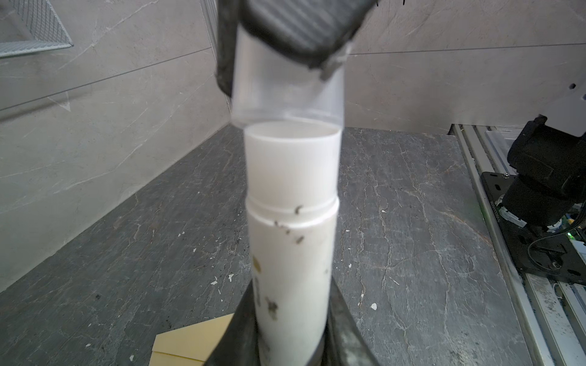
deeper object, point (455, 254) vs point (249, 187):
point (455, 254)
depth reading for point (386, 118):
0.628 m
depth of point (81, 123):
0.416 m
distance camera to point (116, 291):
0.311 m
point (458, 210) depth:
0.351 m
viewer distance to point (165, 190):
0.489 m
